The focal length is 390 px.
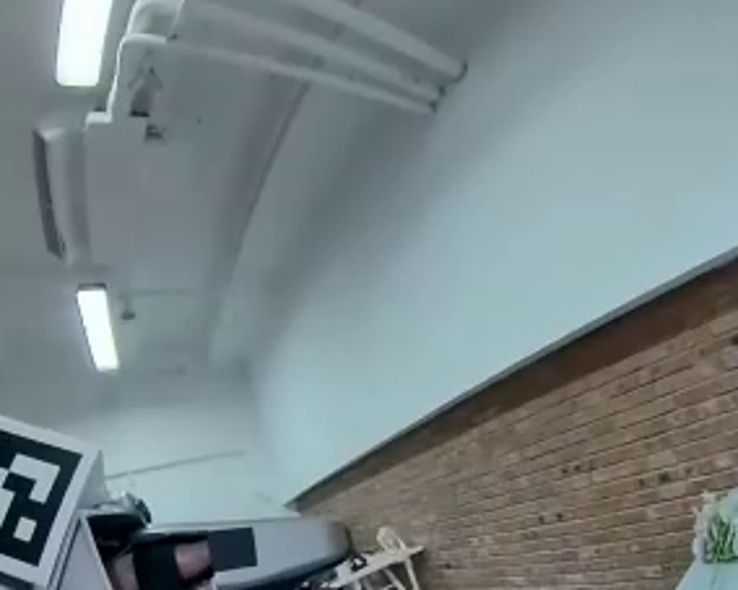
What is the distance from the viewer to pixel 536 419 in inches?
56.72

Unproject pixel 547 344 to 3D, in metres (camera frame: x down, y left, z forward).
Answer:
(0.154, -0.612, 1.294)

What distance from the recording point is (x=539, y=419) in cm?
143.2

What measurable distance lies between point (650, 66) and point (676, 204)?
50.7 centimetres

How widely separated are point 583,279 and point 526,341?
327 mm

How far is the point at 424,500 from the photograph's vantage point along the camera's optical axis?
208.9 cm

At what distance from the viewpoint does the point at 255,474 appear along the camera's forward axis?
163.46 inches

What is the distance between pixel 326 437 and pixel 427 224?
5.758 feet

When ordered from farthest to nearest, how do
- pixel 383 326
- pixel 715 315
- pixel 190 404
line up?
pixel 190 404 → pixel 383 326 → pixel 715 315

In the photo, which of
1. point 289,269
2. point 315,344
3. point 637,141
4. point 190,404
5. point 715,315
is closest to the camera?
point 715,315

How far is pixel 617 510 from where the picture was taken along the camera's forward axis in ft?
3.477

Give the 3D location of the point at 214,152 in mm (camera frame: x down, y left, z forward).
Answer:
(-874, 957, 2608)

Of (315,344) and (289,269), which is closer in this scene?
(315,344)

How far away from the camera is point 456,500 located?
1849 millimetres

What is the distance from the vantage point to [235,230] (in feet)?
10.373

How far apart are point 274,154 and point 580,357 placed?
7.190 ft

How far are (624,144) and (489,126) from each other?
25.62 inches

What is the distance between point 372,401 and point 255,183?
163.7 centimetres

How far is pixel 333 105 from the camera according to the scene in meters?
2.413

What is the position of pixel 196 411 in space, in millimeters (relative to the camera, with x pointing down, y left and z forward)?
(1130, 1910, 4347)

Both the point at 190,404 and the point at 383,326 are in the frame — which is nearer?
the point at 383,326

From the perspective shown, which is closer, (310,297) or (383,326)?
(383,326)

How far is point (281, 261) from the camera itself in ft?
11.418
